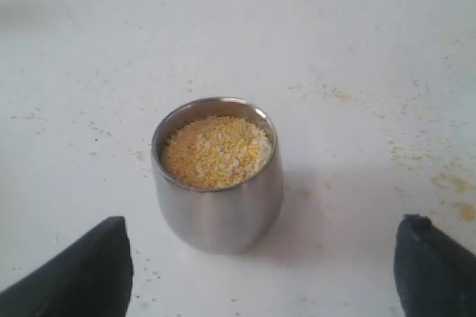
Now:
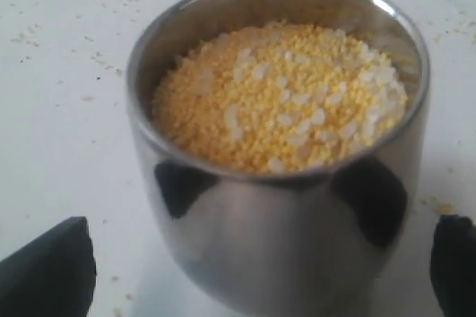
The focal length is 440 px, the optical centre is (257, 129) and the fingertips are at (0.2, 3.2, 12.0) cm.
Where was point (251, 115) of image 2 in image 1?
[207, 165]
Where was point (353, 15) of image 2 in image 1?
[247, 112]
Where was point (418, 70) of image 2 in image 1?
[273, 138]
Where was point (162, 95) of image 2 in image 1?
[165, 159]
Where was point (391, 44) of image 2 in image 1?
[265, 125]
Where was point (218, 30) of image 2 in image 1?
[184, 123]
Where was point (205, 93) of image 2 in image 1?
[185, 157]
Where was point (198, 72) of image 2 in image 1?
[179, 147]
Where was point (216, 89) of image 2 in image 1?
[189, 154]
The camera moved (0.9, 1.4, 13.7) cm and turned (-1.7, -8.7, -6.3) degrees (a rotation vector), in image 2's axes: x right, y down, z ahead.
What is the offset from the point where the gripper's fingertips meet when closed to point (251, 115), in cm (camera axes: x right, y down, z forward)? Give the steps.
In image 1: (207, 165)
Lens distortion: small
With the camera's turn undone = (207, 165) rotated by (1.7, 8.7, 6.3) degrees = (271, 150)
Shift in y = 150 - 115 = 35 px
Pixels from centre = 150 - 129 = 21 px
Depth = (focal length * move down - pixels from centre * move ahead) / shift = (440 * 1.4 - 21 * 13.7) / 35 = (616 - 287.7) / 35 = 328.3 / 35 = 9.4 cm
Right of the camera = (x - centre x) * depth / focal length = (251 - 257) * 9.4 / 440 = -0.1 cm
Down from the camera = (y - centre y) * depth / focal length = (115 - 129) * 9.4 / 440 = -0.3 cm
From the fingertips = (right, down, depth) - fingertips = (-0.1, -0.3, 9.4) - (0.2, 3.2, 12.0) = (-0.3, -3.5, -2.6) cm
Would the fingertips close on that exact spot? no
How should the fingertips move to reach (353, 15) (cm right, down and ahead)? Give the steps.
In image 1: (247, 112)
Lens distortion: small
With the camera's turn undone = (247, 112) rotated by (1.7, 8.7, 6.3) degrees = (317, 101)
Shift in y = 101 - 15 = 86 px
Pixels from centre = 101 - 129 = -28 px
Depth = (focal length * move down - pixels from centre * move ahead) / shift = (440 * 1.4 - (-28) * 13.7) / 86 = (616 - (-383.6)) / 86 = 999.6 / 86 = 11.6 cm
Right of the camera = (x - centre x) * depth / focal length = (353 - 257) * 11.6 / 440 = 2.5 cm
Down from the camera = (y - centre y) * depth / focal length = (15 - 129) * 11.6 / 440 = -3.0 cm
From the fingertips = (right, down, depth) - fingertips = (2.5, -3.0, 11.6) - (0.2, 3.2, 12.0) = (2.3, -6.2, -0.4) cm
Would the fingertips close on that exact spot? no
